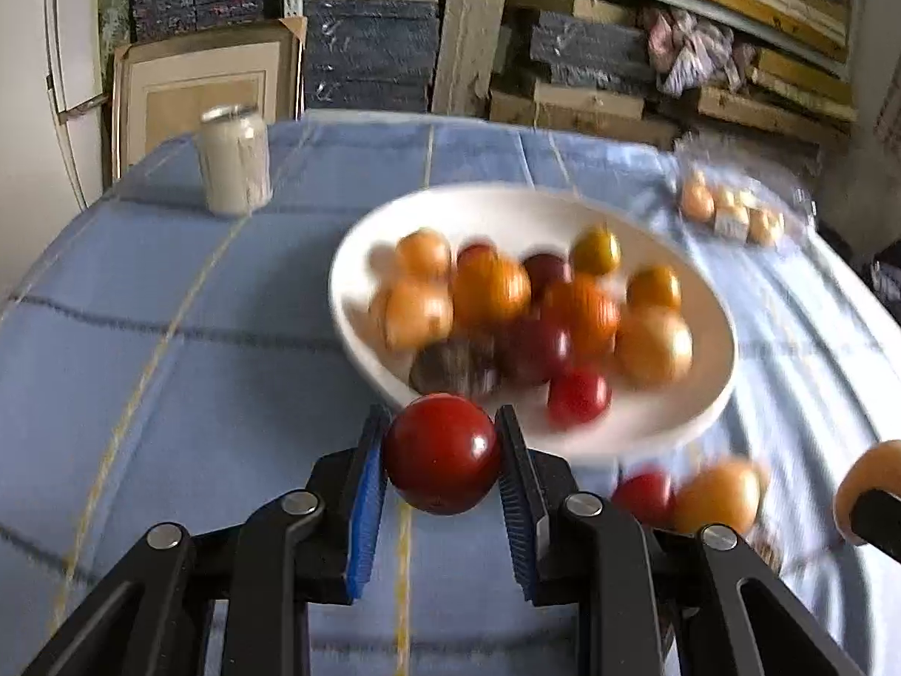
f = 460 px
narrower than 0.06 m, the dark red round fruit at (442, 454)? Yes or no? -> Yes
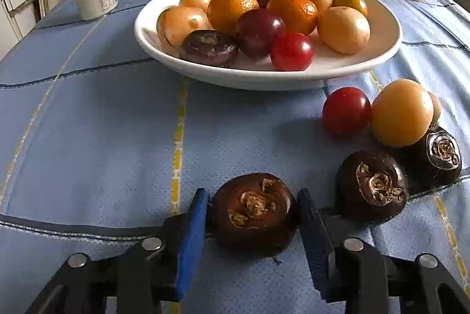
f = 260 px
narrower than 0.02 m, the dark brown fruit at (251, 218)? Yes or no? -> No
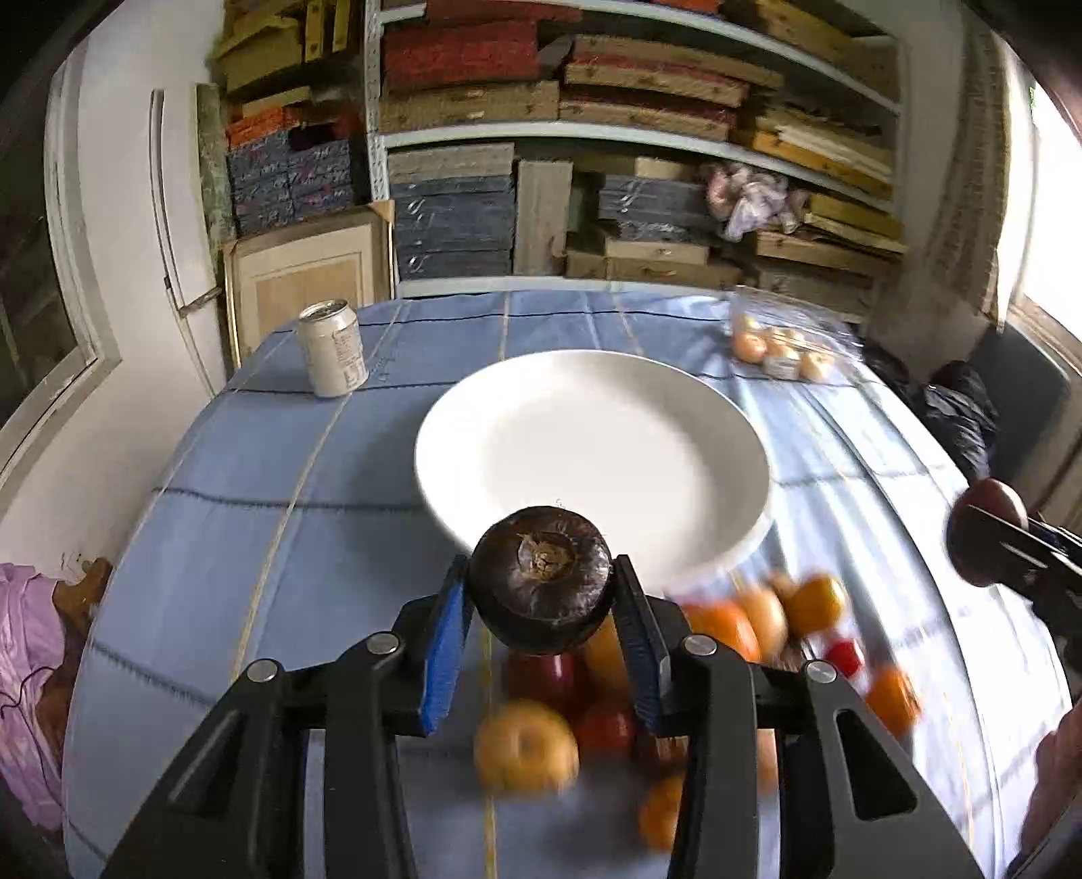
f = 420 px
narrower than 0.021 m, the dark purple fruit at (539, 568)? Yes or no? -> No
